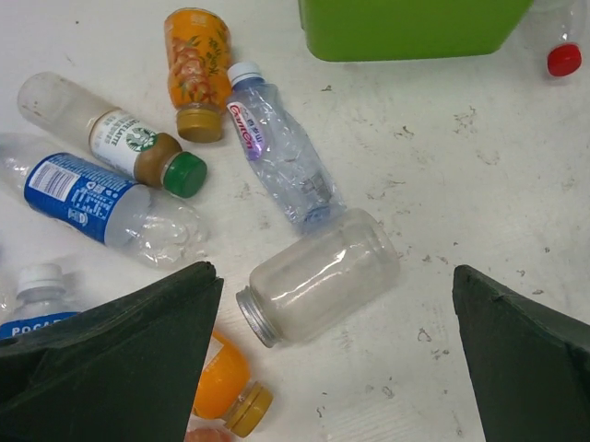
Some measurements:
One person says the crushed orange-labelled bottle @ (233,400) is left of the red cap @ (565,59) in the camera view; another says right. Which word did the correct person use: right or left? left
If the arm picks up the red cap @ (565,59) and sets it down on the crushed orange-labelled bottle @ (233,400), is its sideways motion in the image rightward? no
